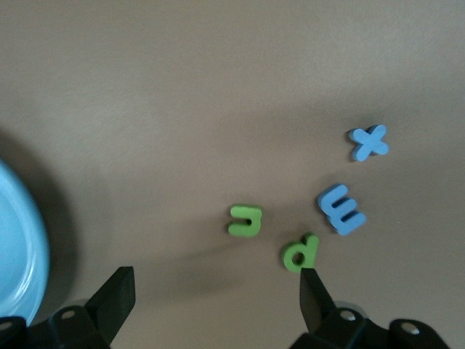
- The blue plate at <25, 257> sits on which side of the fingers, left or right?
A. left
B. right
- A
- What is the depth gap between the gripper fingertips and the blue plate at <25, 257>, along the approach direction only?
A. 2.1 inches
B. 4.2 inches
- A
